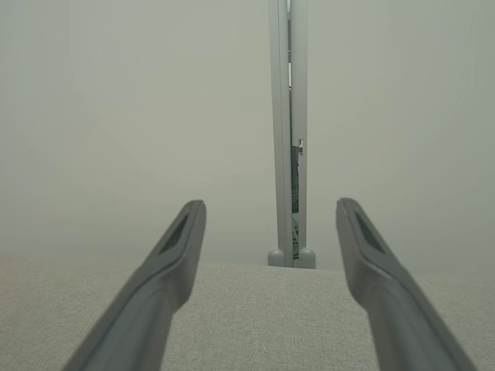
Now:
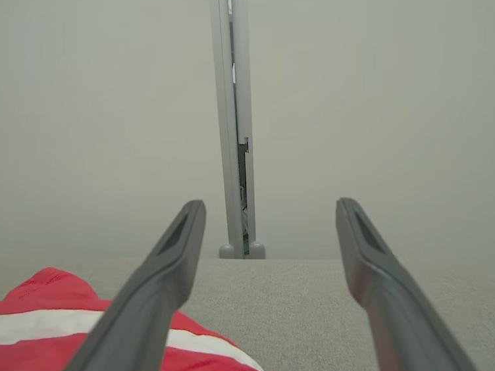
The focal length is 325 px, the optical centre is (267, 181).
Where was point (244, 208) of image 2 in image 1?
[295, 212]
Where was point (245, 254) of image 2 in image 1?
[294, 259]
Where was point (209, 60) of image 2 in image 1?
[265, 59]
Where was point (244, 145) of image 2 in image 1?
[298, 147]
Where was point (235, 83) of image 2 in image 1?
[291, 82]
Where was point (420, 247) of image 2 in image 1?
[487, 260]
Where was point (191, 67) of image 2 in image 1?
[246, 66]
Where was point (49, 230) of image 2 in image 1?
[102, 228]
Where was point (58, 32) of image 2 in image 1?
[116, 33]
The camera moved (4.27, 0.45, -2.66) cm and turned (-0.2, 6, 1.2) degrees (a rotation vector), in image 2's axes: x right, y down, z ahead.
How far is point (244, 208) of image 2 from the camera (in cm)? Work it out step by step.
In image 1: (295, 212)
Lens distortion: small
Without the rotation = (295, 212) rotated by (0.2, -6, -1.2) degrees = (262, 211)
Shift in x = 262 − 244 = 18 px
Pixels from centre = 262 − 267 = -5 px
Depth = (focal length × move right − pixels from centre × move ahead) / shift = (325 × 4.27 − (-5) × (-2.66)) / 18 = (1387.75 − 13.3) / 18 = 1374.45 / 18 = 76.4 cm
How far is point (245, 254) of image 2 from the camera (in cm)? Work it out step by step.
In image 1: (294, 259)
Lens distortion: small
Without the rotation = (294, 259) rotated by (0.2, -6, -1.2) degrees = (262, 257)
Shift in x = 262 − 245 = 17 px
Pixels from centre = 262 − 267 = -5 px
Depth = (focal length × move right − pixels from centre × move ahead) / shift = (325 × 4.27 − (-5) × (-2.66)) / 17 = (1387.75 − 13.3) / 17 = 1374.45 / 17 = 80.9 cm
